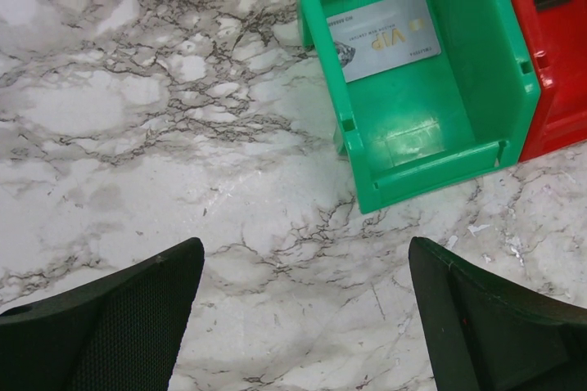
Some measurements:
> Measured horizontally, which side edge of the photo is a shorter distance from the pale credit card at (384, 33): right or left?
right
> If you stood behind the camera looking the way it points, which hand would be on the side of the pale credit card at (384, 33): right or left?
right
